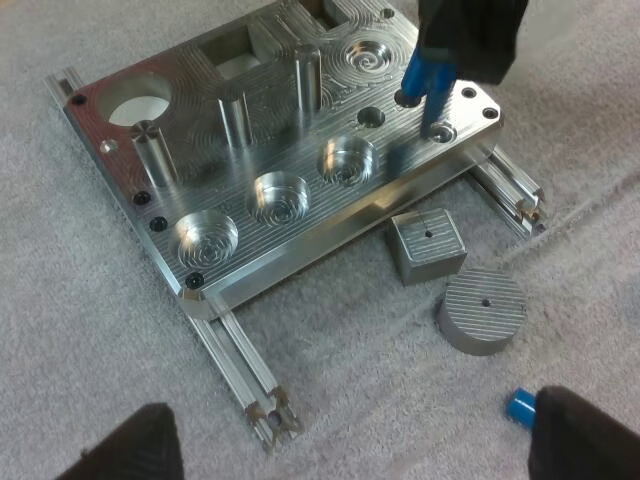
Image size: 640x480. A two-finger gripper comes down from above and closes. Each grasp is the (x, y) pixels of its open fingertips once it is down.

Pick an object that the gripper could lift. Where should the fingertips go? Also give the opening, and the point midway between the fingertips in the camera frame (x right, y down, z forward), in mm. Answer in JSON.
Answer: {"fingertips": [[413, 313], [541, 324]], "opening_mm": 81, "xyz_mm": [93, 44, 392]}

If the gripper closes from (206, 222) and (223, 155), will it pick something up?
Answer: No

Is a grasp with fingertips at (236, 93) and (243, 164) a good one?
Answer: Yes

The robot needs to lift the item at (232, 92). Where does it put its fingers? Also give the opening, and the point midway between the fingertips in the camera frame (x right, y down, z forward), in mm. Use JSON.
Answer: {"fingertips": [[189, 132], [284, 129]], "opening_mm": 60, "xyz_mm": [-60, -76, 385]}

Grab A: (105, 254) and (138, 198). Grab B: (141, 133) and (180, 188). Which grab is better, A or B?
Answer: B

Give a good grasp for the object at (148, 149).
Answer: [[125, 173], [187, 151]]

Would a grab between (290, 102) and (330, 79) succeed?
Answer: Yes

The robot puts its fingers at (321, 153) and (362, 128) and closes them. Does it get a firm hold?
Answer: No

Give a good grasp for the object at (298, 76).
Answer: [[279, 89], [337, 86]]

